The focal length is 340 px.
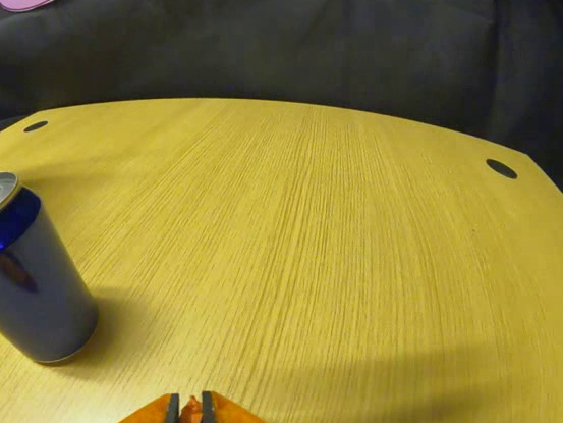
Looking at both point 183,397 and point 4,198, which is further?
point 183,397

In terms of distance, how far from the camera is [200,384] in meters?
0.143

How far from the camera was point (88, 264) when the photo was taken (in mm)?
208

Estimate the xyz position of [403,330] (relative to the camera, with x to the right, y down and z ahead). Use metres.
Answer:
(0.079, 0.075, 0.185)

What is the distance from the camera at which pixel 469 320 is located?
0.196 m

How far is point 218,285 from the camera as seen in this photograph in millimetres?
203

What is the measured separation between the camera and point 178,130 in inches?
16.83

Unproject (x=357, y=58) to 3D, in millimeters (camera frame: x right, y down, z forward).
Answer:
(153, -309, 529)

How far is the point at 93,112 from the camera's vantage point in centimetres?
54.2

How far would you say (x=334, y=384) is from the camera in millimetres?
151

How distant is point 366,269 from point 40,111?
0.797 meters

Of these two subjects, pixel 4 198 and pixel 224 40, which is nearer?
pixel 4 198

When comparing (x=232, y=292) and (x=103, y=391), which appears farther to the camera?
(x=232, y=292)

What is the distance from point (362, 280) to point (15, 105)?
84.7 cm

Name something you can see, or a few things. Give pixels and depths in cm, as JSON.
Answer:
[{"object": "small crumpled orange paper", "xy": [188, 416], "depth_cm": 10.8}, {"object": "yellow wooden desktop", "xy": [318, 234], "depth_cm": 25.4}]

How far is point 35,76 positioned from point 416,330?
0.857 metres

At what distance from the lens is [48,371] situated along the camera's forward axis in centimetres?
13.2

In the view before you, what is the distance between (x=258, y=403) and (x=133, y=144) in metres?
0.374
